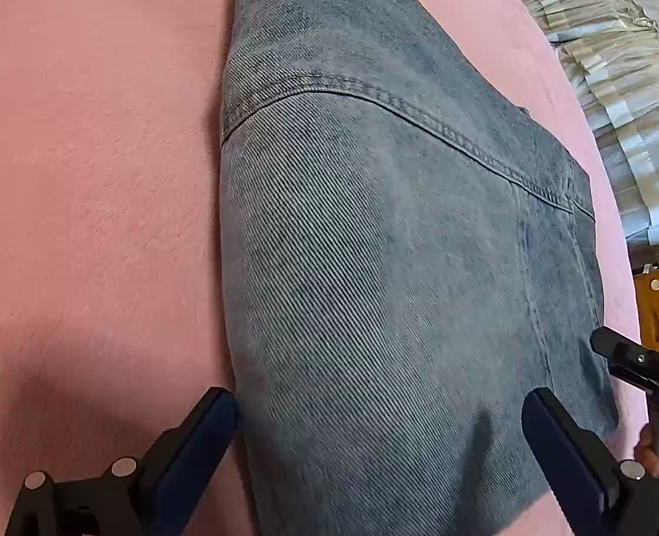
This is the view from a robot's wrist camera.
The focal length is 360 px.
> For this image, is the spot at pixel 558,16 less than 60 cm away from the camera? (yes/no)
No
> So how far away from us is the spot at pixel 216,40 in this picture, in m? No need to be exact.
0.14
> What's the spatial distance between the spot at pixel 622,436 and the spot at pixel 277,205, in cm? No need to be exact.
40
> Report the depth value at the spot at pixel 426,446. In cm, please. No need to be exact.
9
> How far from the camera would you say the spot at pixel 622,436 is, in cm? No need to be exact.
26
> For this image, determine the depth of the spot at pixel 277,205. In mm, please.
102
